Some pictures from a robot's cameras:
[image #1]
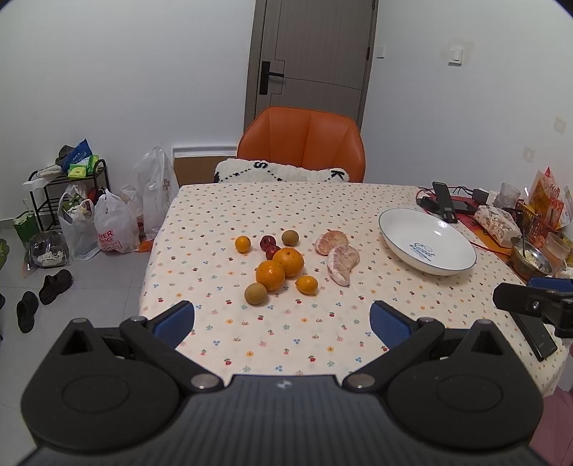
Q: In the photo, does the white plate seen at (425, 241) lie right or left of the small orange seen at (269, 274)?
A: right
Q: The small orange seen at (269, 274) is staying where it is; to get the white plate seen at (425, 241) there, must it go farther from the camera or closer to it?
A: closer
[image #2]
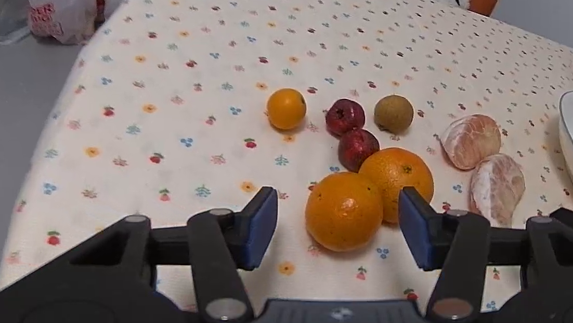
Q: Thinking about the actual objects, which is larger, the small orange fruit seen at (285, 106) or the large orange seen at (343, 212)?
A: large orange
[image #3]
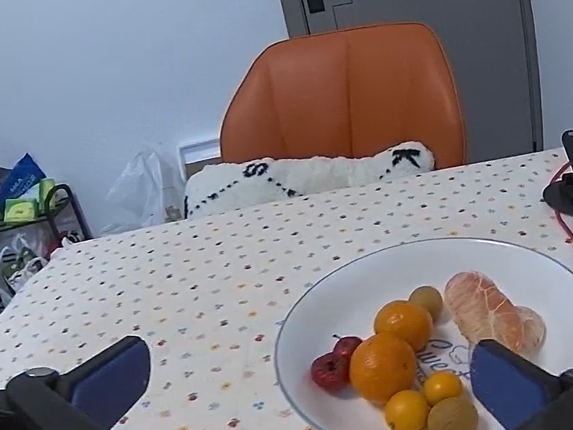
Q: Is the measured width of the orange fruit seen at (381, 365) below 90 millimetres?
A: Yes
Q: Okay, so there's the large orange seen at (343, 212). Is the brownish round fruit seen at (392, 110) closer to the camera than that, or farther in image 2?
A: farther
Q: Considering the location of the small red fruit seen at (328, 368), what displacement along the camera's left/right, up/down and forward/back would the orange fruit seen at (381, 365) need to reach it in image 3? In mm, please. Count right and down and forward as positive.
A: [-30, +7, +21]
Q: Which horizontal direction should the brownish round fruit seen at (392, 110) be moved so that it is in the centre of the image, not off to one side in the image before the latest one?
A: left
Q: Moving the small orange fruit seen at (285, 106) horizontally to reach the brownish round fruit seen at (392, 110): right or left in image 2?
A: right
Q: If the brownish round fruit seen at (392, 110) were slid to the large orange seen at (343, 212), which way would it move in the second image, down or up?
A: down
